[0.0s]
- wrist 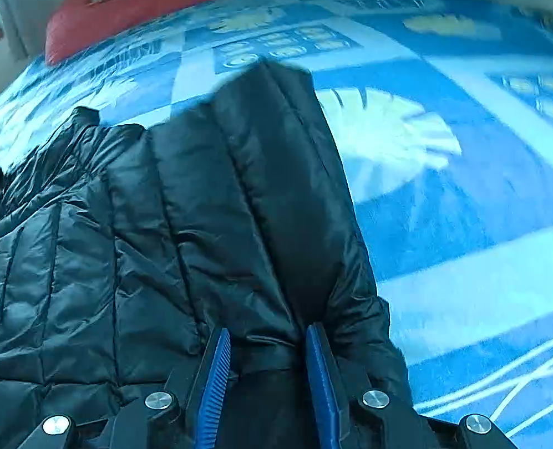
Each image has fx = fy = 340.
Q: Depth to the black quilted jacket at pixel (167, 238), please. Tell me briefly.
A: About 5.6 inches from the camera.
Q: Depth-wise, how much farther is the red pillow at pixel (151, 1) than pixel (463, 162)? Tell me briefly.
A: Around 27.7 inches, I think.
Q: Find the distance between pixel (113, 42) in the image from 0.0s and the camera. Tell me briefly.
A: About 29.8 inches from the camera.
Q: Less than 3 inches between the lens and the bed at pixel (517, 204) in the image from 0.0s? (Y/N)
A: N
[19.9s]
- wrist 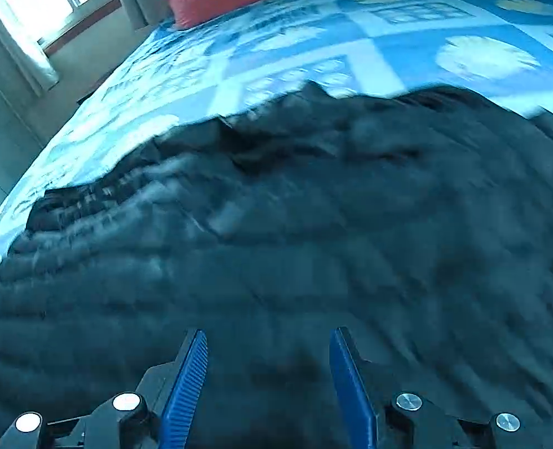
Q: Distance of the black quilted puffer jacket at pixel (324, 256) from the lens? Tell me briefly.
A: Approximately 6.8 inches.
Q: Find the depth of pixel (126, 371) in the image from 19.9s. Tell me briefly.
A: 6.0 inches from the camera.
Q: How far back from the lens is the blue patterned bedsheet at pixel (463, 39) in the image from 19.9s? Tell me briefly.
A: Close to 14.9 inches.
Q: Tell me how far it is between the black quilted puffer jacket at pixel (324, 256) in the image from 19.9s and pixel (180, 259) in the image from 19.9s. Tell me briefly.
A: Straight line: 3.2 inches.
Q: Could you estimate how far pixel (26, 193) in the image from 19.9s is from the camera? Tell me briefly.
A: 22.2 inches or so.
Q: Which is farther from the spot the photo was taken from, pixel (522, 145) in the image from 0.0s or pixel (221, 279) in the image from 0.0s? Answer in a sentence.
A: Pixel (522, 145) in the image from 0.0s, it's more distant.
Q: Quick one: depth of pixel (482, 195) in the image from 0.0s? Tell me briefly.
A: Somewhere near 6.4 inches.
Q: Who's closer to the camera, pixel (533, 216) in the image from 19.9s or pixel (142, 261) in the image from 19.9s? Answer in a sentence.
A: That's pixel (533, 216) in the image from 19.9s.
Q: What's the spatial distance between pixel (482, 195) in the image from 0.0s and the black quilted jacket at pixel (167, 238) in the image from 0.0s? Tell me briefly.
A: roughly 6.4 inches
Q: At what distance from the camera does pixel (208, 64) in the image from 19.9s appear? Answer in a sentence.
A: The camera is 25.1 inches from pixel (208, 64) in the image from 19.9s.
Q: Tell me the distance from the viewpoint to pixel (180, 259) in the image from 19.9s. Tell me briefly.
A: Somewhere near 7.5 inches.
